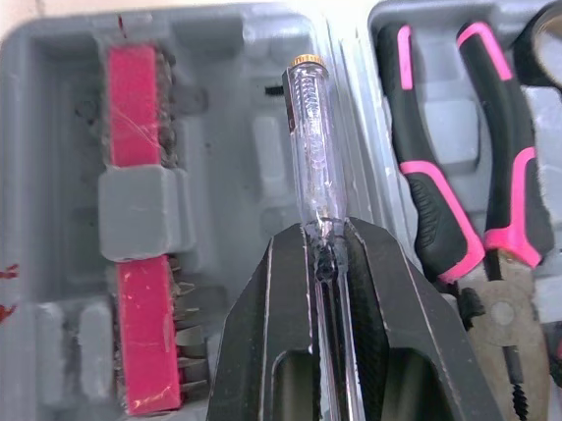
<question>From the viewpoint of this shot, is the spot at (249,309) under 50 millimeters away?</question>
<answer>No</answer>
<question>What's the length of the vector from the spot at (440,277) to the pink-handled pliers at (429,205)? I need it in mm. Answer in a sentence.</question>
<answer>Between the spot at (440,277) and the pink-handled pliers at (429,205), the distance is 24 millimeters.</answer>
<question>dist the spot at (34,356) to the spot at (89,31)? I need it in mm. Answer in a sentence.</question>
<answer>Between the spot at (34,356) and the spot at (89,31), the distance is 108 millimeters.</answer>
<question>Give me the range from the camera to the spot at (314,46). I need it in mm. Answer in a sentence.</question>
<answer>The z-distance from the camera to the spot at (314,46) is 136 millimeters.</answer>
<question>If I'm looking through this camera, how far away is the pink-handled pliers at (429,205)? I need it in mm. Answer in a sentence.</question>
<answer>From where the picture was taken, the pink-handled pliers at (429,205) are about 128 millimeters away.</answer>
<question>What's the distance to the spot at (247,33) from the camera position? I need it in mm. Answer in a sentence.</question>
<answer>The distance between the camera and the spot at (247,33) comes out to 138 millimeters.</answer>
